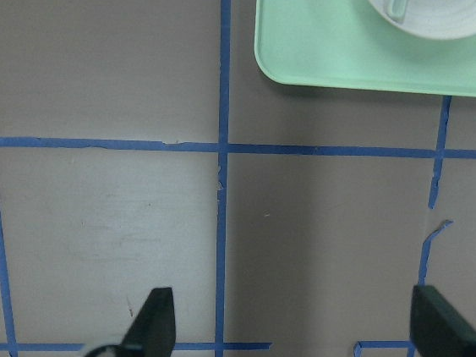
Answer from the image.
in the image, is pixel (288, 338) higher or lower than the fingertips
lower
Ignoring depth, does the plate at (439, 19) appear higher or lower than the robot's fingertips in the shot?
higher
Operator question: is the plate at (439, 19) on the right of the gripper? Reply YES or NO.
YES
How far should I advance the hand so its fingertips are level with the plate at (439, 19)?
27.8 centimeters
